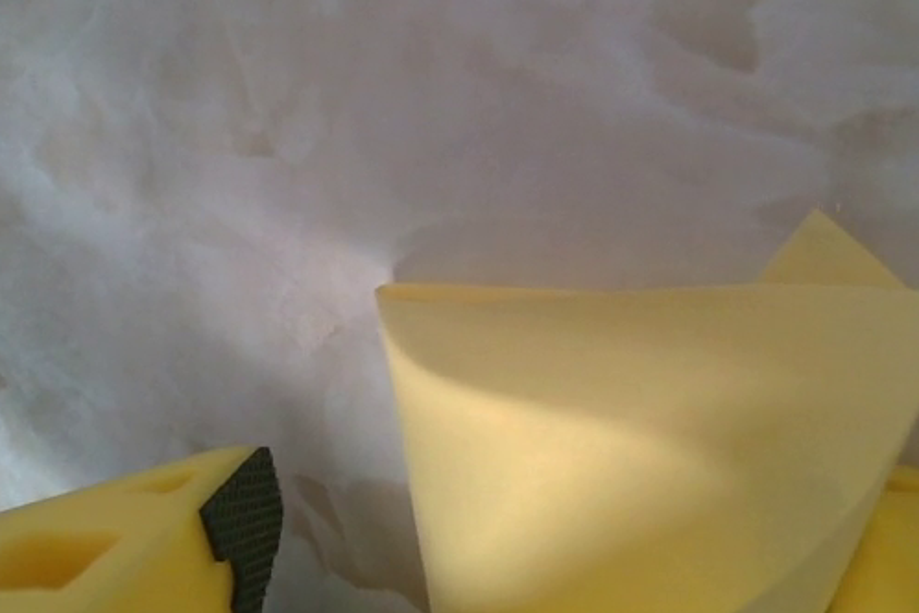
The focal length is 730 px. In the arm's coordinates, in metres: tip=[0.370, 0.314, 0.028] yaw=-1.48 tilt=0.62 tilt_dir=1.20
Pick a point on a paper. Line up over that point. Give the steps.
Paper: pixel (674, 458)
Going straight down, the gripper lands at: (590, 428)
Gap right in the picture ≈ 0.018 m
Gap up in the picture ≈ 0.008 m, after correcting for the viewing angle (in raw pixels, the point is below the landing spot)
Picture right, in the arm's axes = (cos(yaw), sin(yaw)) = (cos(-1.48), sin(-1.48)) = (0.091, -0.996)
Picture up, in the arm's axes = (-sin(yaw), cos(yaw)) = (0.996, 0.091)
Move = gap right × picture right + gap up × picture up = 0.018 × (0.091, -0.996) + 0.008 × (0.996, 0.091) = (0.010, -0.017) m
Goal = tip + move = (0.370, 0.314) + (0.010, -0.017) = (0.380, 0.297) m
Length of the move = √(0.010² + (-0.017)²) = 0.01972 m
Already lined up (within 0.02 m)? 0.01972 < 0.02, so yes
